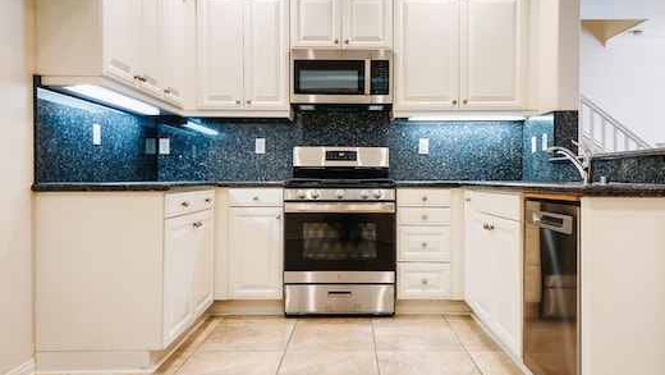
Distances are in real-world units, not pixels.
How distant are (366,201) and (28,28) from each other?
196cm

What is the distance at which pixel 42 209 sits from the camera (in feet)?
6.73

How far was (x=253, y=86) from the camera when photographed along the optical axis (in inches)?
125

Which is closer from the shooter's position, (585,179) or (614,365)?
(614,365)

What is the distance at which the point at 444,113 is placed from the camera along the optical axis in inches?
125

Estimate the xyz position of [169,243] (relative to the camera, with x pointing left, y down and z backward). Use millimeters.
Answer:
(758, 262, -2139)

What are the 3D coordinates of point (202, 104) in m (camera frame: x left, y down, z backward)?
(0.90, -0.58, -3.18)

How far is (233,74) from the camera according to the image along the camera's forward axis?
3.17m

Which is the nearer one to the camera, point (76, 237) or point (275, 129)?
point (76, 237)

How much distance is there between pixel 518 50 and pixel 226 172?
229cm

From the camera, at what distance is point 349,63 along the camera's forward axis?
310 cm

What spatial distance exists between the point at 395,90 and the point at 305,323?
167 cm

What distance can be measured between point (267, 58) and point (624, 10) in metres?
4.32

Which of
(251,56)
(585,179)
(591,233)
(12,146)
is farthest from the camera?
(251,56)

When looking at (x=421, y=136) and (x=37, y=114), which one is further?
(x=421, y=136)

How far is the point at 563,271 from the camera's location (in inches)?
60.2

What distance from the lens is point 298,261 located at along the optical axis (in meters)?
2.93

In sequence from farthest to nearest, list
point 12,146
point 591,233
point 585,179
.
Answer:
point 585,179 → point 12,146 → point 591,233

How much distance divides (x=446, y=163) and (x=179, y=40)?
6.90 ft

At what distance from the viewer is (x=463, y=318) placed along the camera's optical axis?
2.93 m

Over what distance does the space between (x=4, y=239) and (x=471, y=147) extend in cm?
292

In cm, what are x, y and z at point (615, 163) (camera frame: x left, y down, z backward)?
(-141, -12, -220)

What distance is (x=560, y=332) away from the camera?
1552mm
